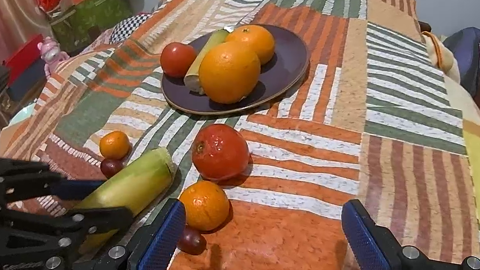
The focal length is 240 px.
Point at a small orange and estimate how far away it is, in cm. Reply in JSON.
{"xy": [207, 205], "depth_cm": 16.1}
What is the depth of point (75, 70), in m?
0.355
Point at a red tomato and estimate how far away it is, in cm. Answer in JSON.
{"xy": [176, 58], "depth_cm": 27.8}
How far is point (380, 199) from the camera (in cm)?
17.5
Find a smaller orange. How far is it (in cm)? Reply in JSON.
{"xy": [257, 36], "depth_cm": 27.5}
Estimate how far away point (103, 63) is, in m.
0.333
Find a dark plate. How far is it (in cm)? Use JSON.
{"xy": [287, 65], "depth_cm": 29.2}
